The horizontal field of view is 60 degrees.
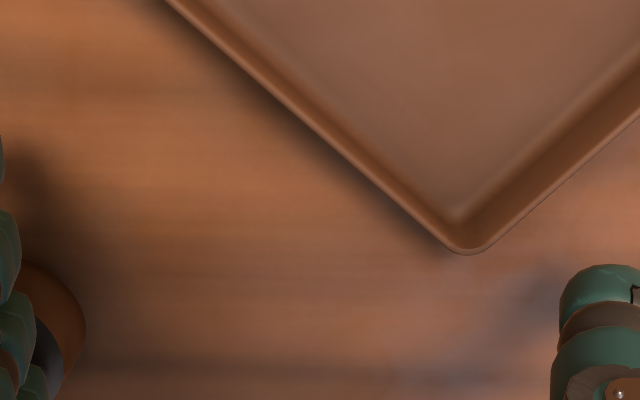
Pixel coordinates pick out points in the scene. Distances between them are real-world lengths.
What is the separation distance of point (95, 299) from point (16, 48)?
94mm

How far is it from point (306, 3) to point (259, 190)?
65 mm

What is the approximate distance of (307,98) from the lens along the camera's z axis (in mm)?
177

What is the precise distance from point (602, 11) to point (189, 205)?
15.0cm

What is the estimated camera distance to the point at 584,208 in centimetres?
20.2

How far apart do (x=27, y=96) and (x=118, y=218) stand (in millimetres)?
50

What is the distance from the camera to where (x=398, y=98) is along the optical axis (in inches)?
7.15

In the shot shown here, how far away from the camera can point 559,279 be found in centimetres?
21.4

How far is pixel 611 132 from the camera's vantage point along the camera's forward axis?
0.543 feet

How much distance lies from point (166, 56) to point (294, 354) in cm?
12.5

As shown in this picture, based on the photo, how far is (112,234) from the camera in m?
0.202

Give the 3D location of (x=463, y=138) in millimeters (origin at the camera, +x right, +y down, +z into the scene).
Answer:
(49, -21, 188)

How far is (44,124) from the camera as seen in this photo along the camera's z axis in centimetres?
18.5

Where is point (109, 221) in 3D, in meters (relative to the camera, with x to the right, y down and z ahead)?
(-0.076, 0.008, 0.200)

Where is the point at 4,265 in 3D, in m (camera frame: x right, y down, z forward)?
(-0.084, 0.017, 0.147)

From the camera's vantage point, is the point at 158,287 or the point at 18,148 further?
the point at 158,287

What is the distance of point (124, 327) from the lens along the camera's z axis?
218mm

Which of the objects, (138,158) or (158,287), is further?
(158,287)

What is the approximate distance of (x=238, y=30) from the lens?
170mm

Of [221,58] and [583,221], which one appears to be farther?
[583,221]

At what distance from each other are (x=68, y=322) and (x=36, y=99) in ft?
0.265
